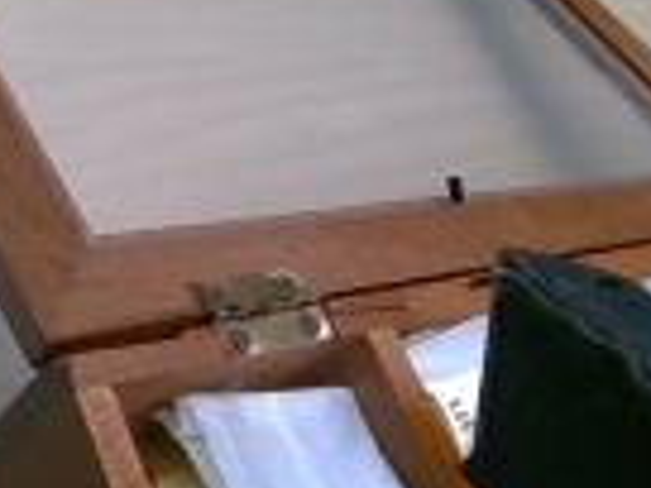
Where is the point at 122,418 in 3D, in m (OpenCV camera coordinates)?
(-0.030, 0.026, 0.151)

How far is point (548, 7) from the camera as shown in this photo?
36.5 centimetres

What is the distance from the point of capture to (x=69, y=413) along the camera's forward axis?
0.15 meters

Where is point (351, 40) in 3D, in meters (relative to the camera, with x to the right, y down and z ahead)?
(0.006, -0.060, 0.316)

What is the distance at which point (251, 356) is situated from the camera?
0.17m

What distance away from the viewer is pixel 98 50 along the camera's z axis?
252mm

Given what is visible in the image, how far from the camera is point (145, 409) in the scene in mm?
165

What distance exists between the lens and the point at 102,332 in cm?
16.0

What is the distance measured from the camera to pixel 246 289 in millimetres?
183

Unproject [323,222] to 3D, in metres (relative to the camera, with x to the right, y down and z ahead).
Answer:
(-0.001, -0.004, 0.211)

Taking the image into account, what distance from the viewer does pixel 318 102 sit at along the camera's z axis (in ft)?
0.95

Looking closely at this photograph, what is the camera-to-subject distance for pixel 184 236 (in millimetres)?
188
